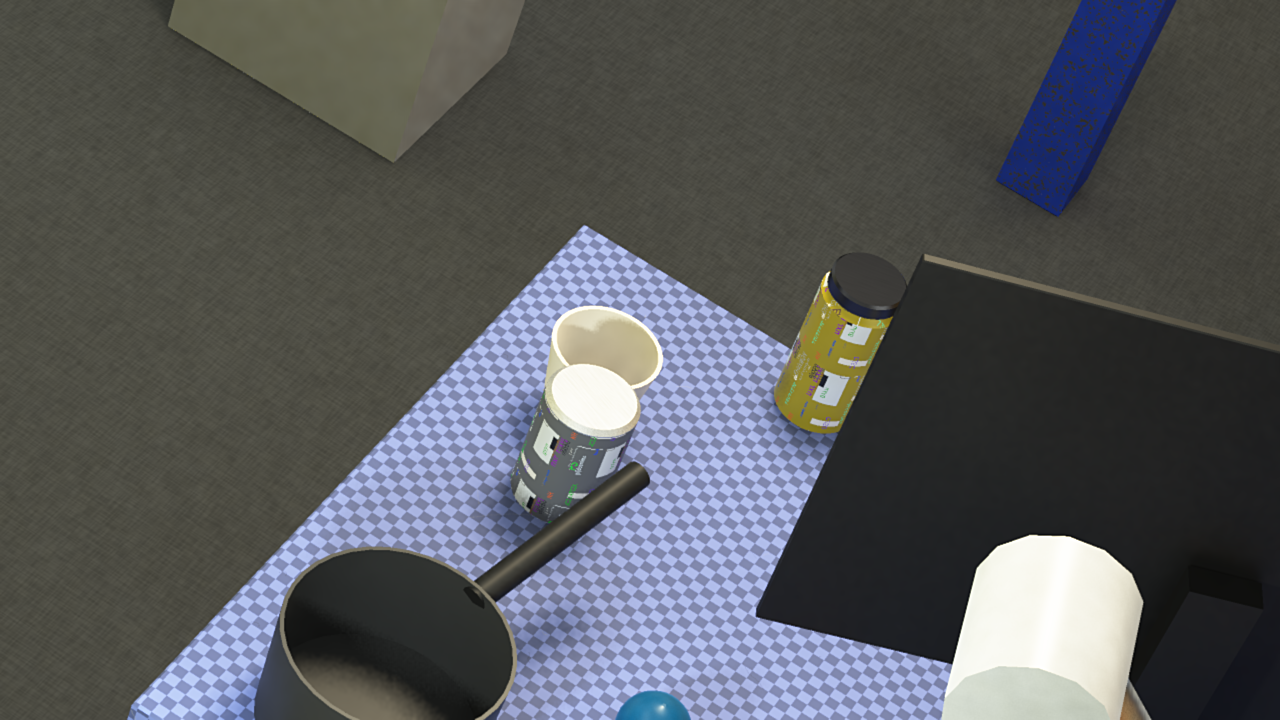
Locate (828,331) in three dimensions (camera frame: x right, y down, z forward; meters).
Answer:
(0.147, -0.022, 3.087)

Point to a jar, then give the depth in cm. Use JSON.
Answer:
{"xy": [838, 341], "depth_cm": 308.7}

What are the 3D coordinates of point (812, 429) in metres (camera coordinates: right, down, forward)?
(0.137, 0.055, 3.152)

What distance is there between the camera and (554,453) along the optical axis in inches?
116.49

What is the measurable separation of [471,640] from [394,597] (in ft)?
0.211

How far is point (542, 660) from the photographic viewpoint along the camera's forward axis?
291.3cm

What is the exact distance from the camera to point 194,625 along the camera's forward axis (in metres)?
3.801

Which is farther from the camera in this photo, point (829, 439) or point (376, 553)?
point (829, 439)

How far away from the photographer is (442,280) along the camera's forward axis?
4230 mm

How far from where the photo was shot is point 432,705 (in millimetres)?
2848

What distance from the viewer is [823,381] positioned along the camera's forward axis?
311.7 cm

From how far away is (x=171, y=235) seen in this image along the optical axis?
4.161m

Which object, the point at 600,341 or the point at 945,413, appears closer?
the point at 945,413

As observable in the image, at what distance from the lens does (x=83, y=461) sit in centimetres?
390.6

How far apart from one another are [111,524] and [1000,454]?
138.8 cm

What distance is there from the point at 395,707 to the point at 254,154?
1540 millimetres

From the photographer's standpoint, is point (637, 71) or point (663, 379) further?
point (637, 71)

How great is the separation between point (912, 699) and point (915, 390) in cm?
40.4
